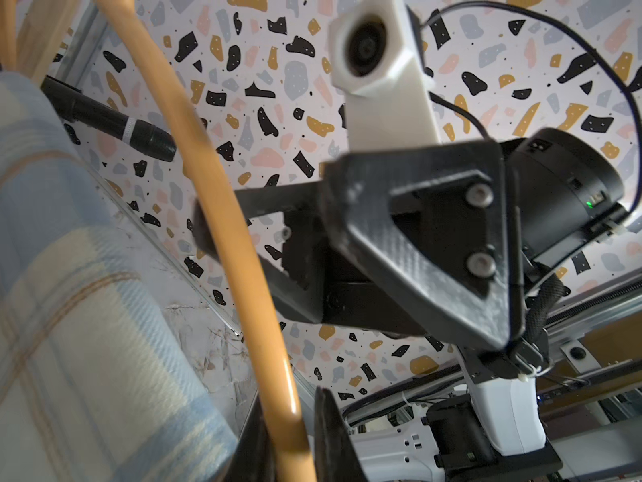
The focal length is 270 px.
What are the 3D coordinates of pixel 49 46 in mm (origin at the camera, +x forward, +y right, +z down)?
(259, -278, -186)

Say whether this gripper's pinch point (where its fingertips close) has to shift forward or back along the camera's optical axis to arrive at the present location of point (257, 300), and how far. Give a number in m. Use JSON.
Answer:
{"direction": "back", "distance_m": 0.027}

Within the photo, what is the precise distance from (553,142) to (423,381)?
2.106 ft

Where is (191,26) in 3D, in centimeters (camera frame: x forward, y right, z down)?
(48.5, -23.8, -36.6)

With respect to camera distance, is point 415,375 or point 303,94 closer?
point 303,94

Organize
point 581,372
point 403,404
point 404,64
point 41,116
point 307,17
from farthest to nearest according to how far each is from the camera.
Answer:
1. point 403,404
2. point 581,372
3. point 307,17
4. point 41,116
5. point 404,64

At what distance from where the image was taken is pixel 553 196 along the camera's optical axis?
6.05 inches

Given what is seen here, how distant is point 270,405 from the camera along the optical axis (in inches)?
2.50

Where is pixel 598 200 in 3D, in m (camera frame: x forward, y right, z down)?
(0.150, 0.139, -0.019)

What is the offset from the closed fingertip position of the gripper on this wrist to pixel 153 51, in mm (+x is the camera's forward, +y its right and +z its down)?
(-14, -43, -107)

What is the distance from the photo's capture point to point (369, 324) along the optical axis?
0.411 feet

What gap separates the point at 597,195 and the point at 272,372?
18.0 cm

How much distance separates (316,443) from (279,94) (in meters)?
0.558

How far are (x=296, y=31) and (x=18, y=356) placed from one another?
1.826 feet

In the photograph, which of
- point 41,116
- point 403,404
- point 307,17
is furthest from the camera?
point 403,404

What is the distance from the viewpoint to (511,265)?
0.313 feet

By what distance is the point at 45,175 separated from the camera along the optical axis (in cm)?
12.6

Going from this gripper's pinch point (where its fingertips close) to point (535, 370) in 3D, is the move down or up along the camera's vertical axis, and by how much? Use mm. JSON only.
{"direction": "down", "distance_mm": 35}

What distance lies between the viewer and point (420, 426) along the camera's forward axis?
0.362m

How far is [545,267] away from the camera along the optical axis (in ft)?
0.561

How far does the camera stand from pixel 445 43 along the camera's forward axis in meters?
0.497

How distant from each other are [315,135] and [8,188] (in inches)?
18.84

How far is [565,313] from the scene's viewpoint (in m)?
0.581

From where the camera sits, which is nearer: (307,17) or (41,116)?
(41,116)

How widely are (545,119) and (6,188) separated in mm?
705

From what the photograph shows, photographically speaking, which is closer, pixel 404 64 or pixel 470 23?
pixel 404 64

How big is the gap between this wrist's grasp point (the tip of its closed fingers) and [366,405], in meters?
0.725
